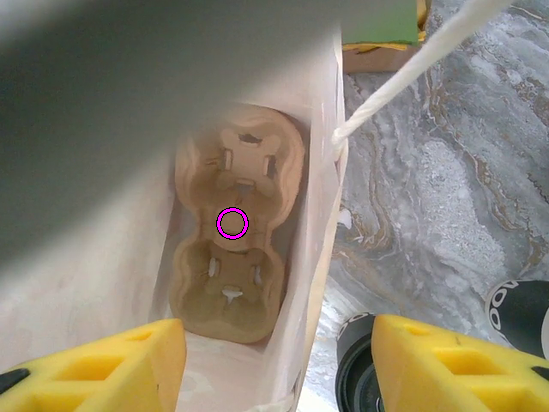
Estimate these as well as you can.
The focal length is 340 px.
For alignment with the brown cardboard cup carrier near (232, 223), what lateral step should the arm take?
0.038m to the left.
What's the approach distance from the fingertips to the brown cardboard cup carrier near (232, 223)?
About 0.189m.
